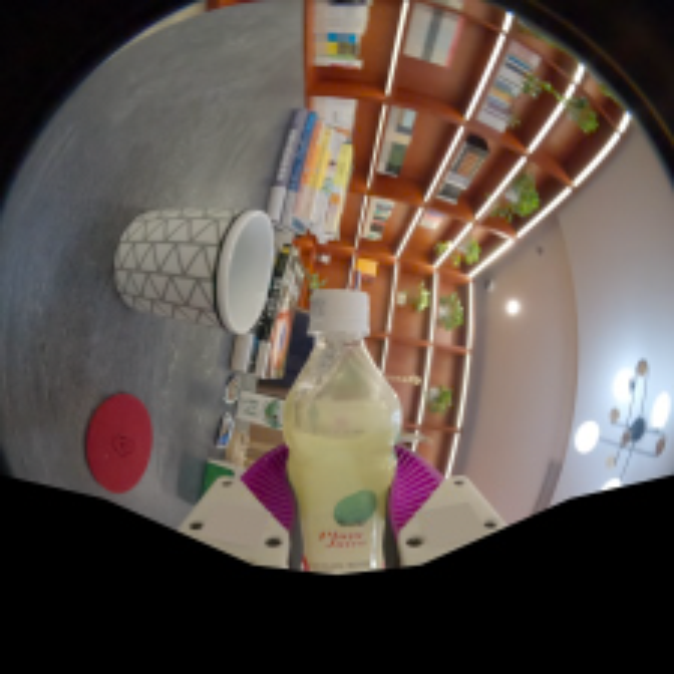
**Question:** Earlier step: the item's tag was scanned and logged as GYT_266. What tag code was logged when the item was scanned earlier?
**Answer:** GYT_266

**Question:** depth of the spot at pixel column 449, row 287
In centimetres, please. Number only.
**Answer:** 265.3

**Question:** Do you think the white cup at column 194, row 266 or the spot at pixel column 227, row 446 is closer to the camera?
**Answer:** white cup at column 194, row 266

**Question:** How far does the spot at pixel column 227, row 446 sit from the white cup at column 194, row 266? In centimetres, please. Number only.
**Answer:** 37.0

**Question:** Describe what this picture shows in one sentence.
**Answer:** A fisheye view shows a gripper with purple fingers holding a bottle of pale juice near a grey surface with a white patterned cup-shaped container and a red disc, with books and tall lit shelves with plants behind.

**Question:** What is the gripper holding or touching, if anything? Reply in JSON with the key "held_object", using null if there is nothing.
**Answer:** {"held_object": "clear plastic bottle of pale yellow-green juice with a white cap"}

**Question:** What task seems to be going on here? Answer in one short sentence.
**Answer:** The gripper seems to be moving a bottle of juice, perhaps to set it down on the red coaster.

